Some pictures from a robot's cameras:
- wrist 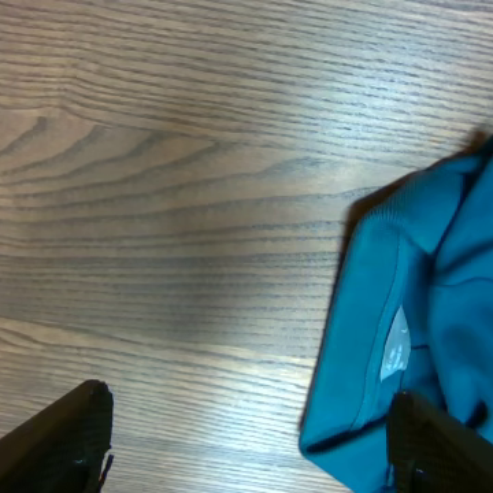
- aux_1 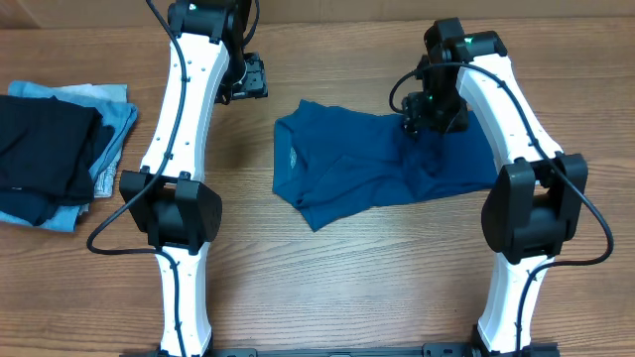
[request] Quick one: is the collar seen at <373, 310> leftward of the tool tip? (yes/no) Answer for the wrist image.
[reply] No.
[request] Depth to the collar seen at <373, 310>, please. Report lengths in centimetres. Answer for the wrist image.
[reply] ~25.0 cm.
